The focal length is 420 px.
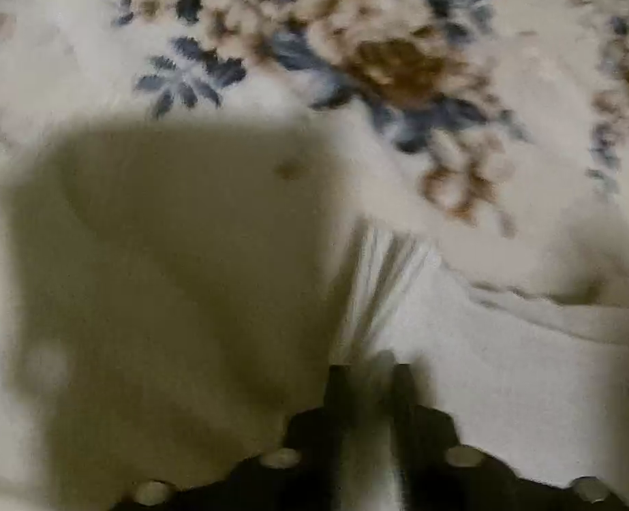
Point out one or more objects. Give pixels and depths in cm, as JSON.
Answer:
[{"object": "white knit garment", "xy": [505, 349], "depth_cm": 17.6}, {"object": "floral blanket", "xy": [361, 30], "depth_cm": 17.4}]

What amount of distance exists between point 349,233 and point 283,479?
0.10 metres

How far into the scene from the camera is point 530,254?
0.20 metres

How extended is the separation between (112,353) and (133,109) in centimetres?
7.7

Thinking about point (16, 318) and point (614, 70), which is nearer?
point (16, 318)

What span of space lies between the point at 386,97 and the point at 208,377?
13.5 centimetres

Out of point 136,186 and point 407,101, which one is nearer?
point 136,186

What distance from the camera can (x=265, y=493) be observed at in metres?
0.07

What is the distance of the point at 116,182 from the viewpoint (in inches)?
4.75

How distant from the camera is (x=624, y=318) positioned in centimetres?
21.3

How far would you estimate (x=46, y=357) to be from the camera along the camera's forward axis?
10.2 centimetres

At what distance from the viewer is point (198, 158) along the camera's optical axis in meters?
0.14

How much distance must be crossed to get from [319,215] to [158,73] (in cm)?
7.8

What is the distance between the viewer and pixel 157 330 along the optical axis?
12.3 centimetres

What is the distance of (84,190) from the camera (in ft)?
0.38

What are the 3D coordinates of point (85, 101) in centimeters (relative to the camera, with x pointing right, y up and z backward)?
(-7.4, 4.9, -11.4)

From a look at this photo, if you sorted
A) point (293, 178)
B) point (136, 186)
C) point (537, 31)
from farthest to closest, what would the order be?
point (537, 31), point (293, 178), point (136, 186)

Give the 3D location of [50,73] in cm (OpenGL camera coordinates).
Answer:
(-8.8, 5.9, -10.8)
